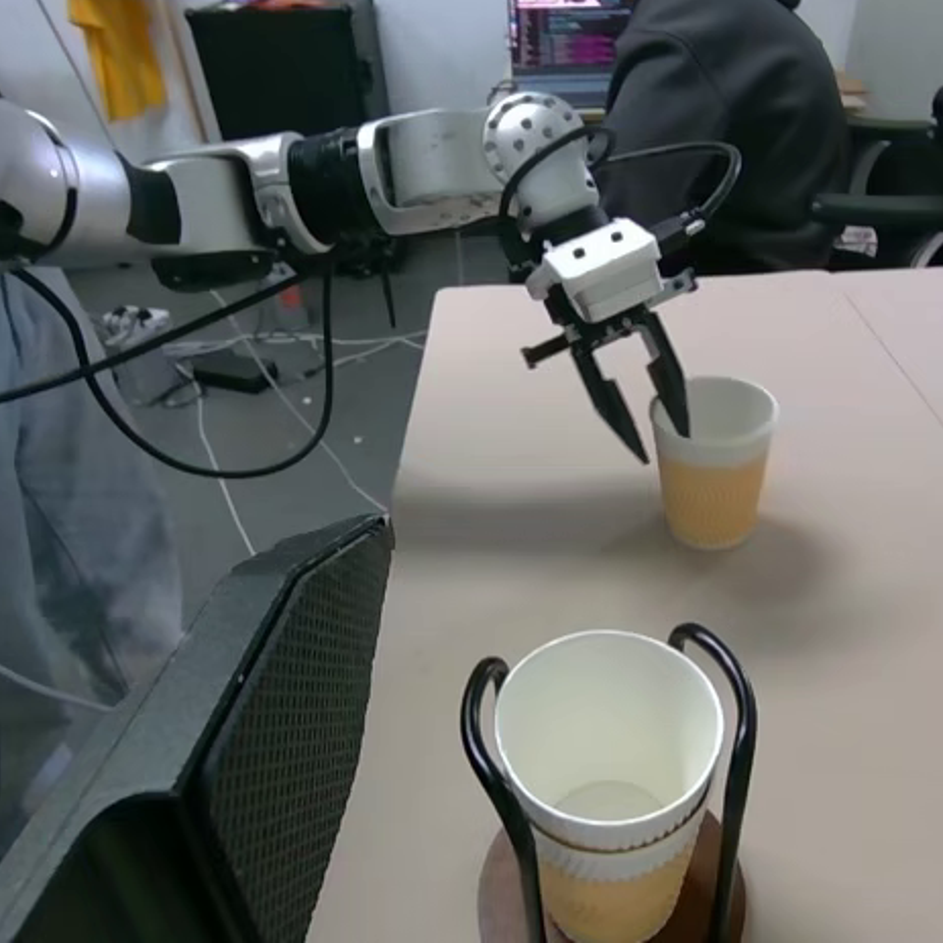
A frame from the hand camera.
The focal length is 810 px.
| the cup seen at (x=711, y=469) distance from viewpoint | 44.3 centimeters |
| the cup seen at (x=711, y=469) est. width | 6.0 centimeters |
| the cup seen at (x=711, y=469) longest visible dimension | 9.9 centimeters |
